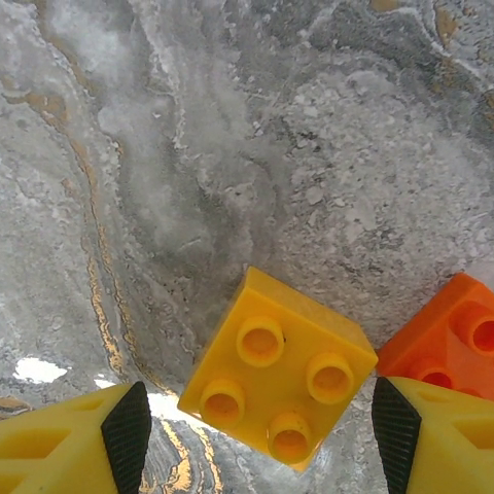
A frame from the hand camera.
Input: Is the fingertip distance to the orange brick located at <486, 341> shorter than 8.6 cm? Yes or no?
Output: Yes
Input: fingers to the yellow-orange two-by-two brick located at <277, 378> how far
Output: 1.4 cm
